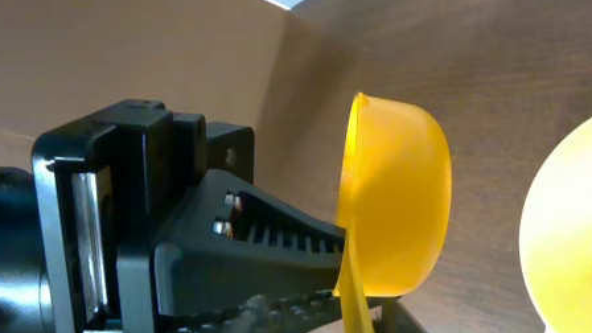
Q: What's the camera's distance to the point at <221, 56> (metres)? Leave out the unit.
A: 0.872
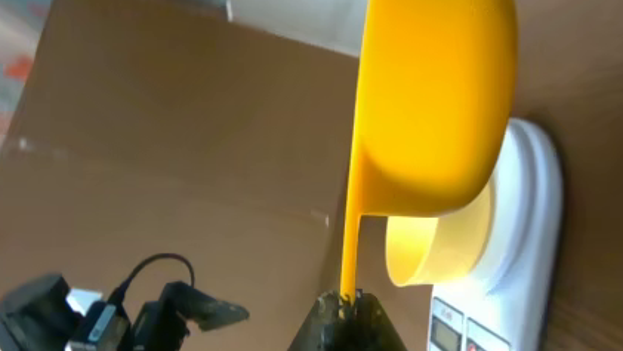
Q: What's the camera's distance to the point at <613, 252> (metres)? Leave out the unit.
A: 0.268
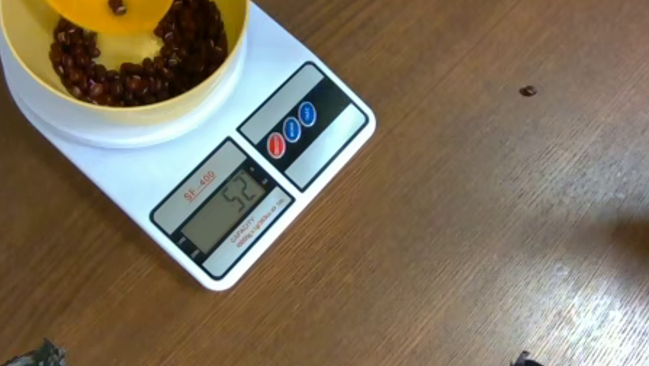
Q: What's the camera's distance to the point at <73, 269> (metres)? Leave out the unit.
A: 0.266
